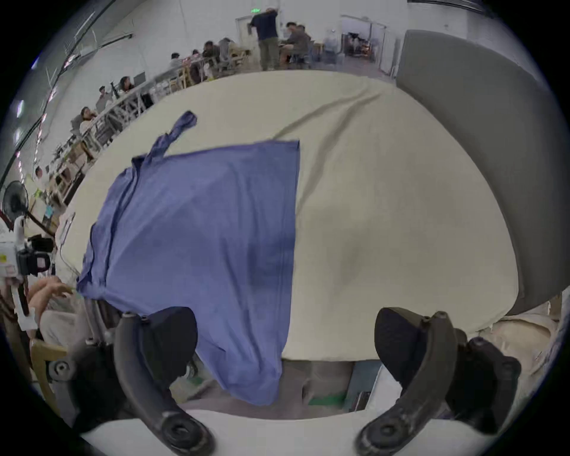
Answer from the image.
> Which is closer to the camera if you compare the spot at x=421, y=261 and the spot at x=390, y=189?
The spot at x=421, y=261
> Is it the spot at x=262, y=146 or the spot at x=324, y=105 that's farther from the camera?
The spot at x=324, y=105
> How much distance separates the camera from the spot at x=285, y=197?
27.1 cm
